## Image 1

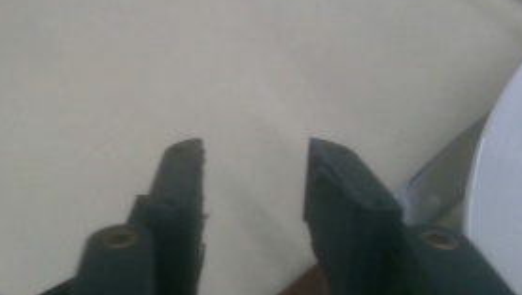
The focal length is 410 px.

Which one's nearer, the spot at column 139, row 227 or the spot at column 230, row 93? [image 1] The spot at column 139, row 227 is closest.
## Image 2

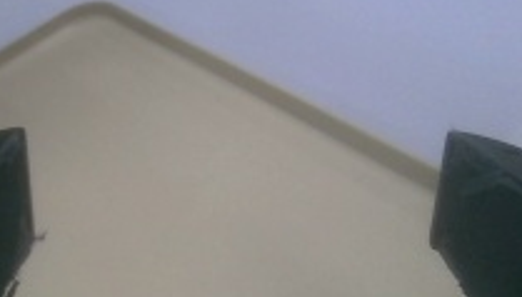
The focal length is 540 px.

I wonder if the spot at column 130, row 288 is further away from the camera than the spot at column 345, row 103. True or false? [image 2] False
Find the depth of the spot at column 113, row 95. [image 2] About 334 millimeters from the camera.
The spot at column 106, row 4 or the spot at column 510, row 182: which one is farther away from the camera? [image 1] The spot at column 106, row 4 is deeper.
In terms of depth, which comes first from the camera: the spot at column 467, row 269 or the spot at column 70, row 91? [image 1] I'd say the spot at column 467, row 269.
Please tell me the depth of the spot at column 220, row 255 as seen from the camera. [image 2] Its depth is about 245 millimeters.
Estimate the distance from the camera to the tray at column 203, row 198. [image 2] Estimated at 268 millimeters.
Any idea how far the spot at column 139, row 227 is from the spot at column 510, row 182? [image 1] Roughly 104 millimeters in a straight line.
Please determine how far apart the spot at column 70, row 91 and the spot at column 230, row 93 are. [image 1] 69 millimeters or so.
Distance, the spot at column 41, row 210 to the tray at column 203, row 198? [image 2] They're about 89 millimeters apart.
